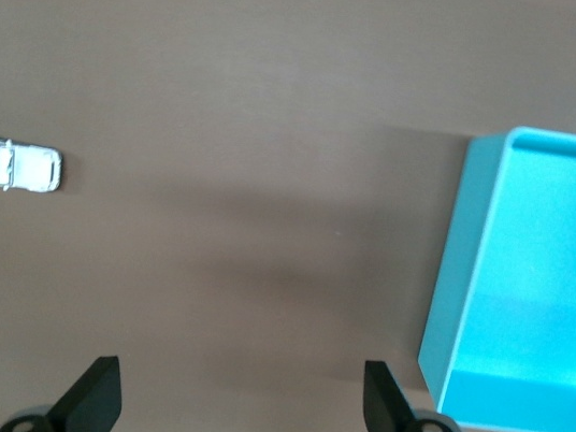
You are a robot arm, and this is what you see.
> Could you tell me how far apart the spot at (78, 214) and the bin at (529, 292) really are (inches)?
roughly 22.5 in
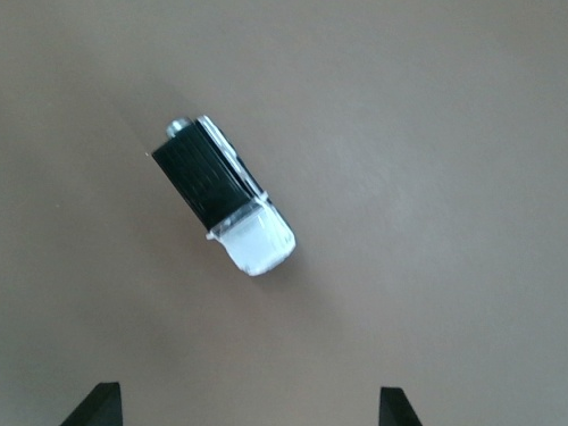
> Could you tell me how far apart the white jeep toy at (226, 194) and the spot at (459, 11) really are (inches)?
roughly 9.1 in
